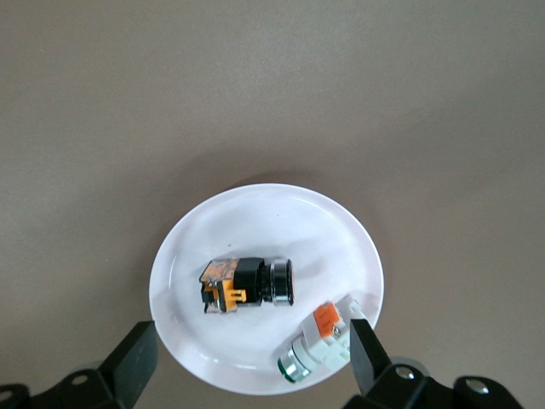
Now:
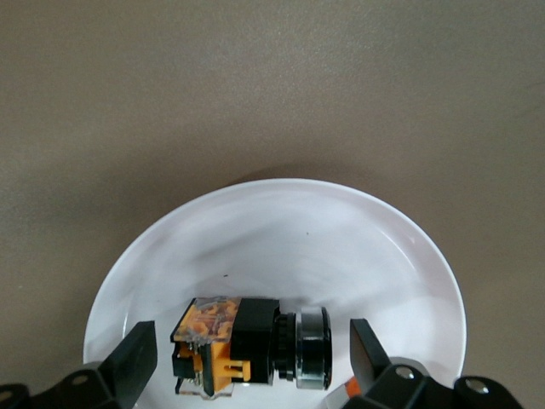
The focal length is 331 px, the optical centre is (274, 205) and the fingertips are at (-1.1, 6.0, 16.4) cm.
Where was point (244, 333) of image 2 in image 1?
[241, 275]
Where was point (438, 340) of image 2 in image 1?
[369, 279]
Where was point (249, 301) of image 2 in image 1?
[244, 259]
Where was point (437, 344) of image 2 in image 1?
[369, 282]
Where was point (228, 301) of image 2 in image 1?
[232, 260]
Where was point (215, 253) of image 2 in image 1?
[222, 231]
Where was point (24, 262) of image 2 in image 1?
[109, 245]
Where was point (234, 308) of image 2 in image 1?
[235, 263]
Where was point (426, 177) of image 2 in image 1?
[350, 175]
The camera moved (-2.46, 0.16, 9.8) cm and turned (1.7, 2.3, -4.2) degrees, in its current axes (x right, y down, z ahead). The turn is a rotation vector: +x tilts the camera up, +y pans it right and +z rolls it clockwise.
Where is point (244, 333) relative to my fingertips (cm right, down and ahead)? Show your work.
Match in image 1: (241, 275)
Lens distortion: small
With the camera's turn undone = (241, 275) rotated by (-1.7, -2.3, 4.2) degrees = (222, 283)
Shift in y = 283 − 333 = -50 px
Pixels from centre = 283 − 205 = 78 px
Depth = (focal length × move down − pixels from centre × move ahead) / shift = (331 × 0.16 − 78 × 9.8) / (-50) = (52.96 − 764.4) / (-50) = -711.44 / (-50) = 14.2 cm
Right of the camera = (x − centre x) × depth / focal length = (244 − 274) × 14.2 / 331 = -1.3 cm
Down from the camera = (y − centre y) × depth / focal length = (333 − 205) × 14.2 / 331 = 5.5 cm
From the fingertips = (right, down, depth) − fingertips = (-1.3, 5.5, 14.2) − (-1.1, 6.0, 16.4) = (-0.2, -0.5, -2.2) cm
Would the fingertips close on that exact spot? yes
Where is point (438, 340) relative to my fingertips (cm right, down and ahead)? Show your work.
Match in image 1: (369, 279)
Lens distortion: small
With the camera's turn undone = (369, 279) rotated by (-1.7, -2.3, 4.2) degrees = (349, 295)
Shift in x = 349 − 438 = -89 px
Pixels from centre = 349 − 274 = 75 px
Depth = (focal length × move right − pixels from centre × move ahead) / shift = (331 × (-2.46) − 75 × 9.8) / (-89) = (-814.26 − 735) / (-89) = -1549.26 / (-89) = 17.4 cm
Right of the camera = (x − centre x) × depth / focal length = (438 − 274) × 17.4 / 331 = 8.6 cm
Down from the camera = (y − centre y) × depth / focal length = (340 − 205) × 17.4 / 331 = 7.1 cm
From the fingertips = (right, down, depth) − fingertips = (8.6, 7.1, 17.4) − (-1.1, 6.0, 16.4) = (9.7, 1.1, 1.0) cm
Would the fingertips close on that exact spot? no
